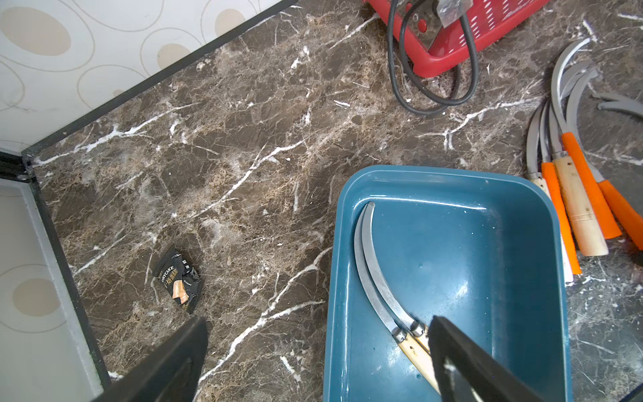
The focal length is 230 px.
Would nudging the camera leftward bring the small black snack packet at 175,272 closer to the middle of the view? yes
If the camera wanted to lean toward the small black snack packet at 175,272, which way would it lean, right or left? left
